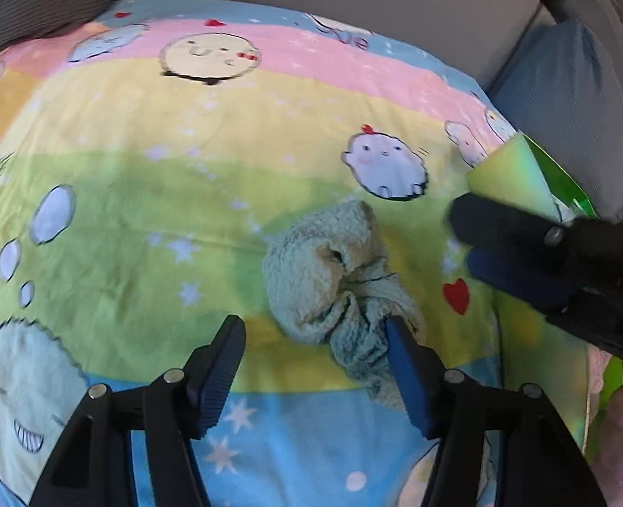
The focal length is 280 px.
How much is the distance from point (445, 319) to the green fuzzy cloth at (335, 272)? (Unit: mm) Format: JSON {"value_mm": 98}
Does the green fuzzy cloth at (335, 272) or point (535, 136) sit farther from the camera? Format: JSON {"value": "point (535, 136)"}
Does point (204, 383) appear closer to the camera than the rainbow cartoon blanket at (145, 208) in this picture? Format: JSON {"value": true}
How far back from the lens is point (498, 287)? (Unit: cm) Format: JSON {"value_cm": 11.7}
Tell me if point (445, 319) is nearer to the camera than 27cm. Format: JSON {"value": true}
